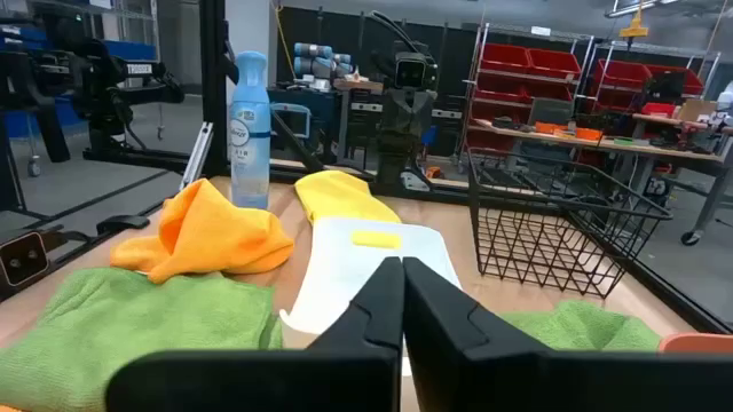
Gripper to the right of the cloth at (218, 236)? (Y/N) Y.
On the screen, which way vertically is the green towel at (116, 318) from the cloth at (218, 236)? Up or down? down
The gripper won't move. Which way, right or left in this image, does the green towel at (116, 318) have to travel to get in line with it? right
